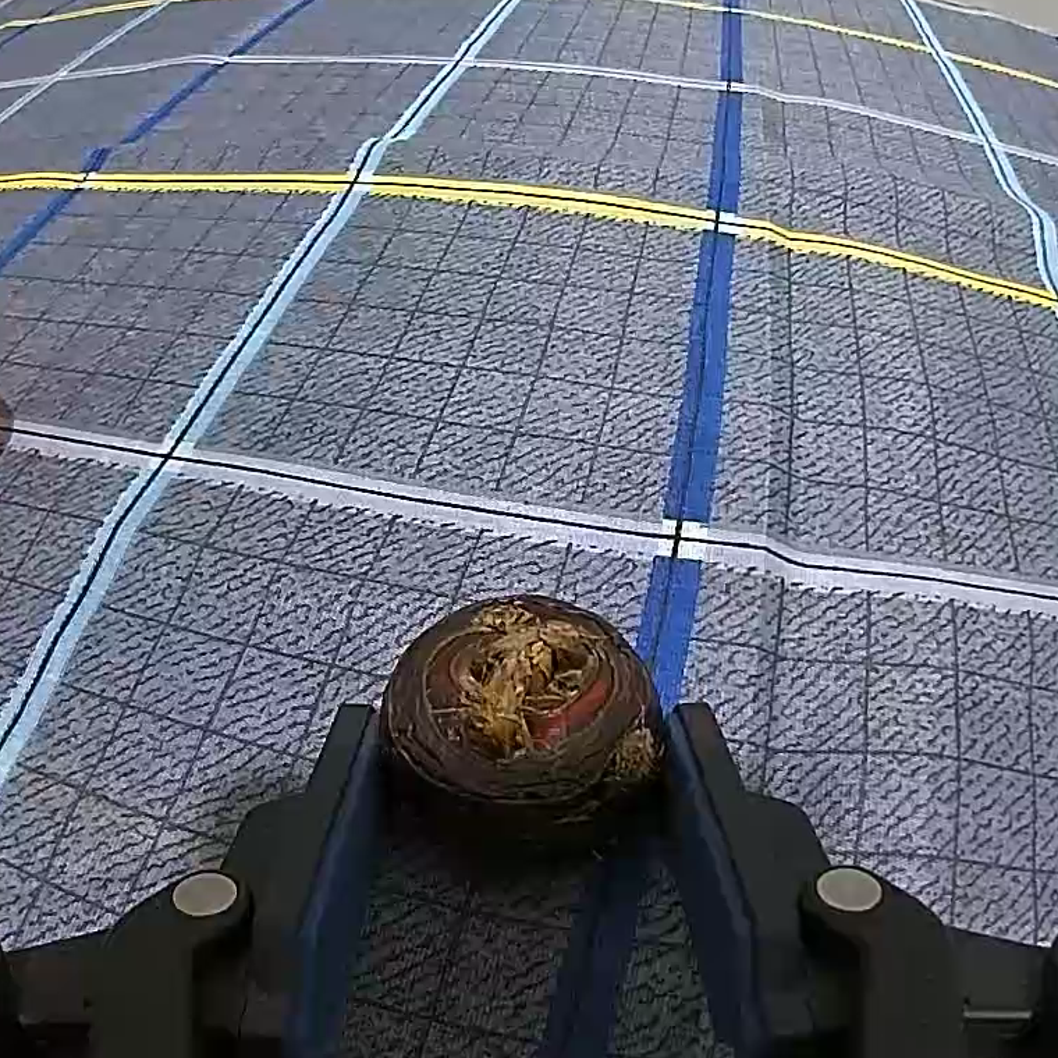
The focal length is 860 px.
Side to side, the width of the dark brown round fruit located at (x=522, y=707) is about 3.6 cm.
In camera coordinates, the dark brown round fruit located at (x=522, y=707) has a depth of 10.3 cm.
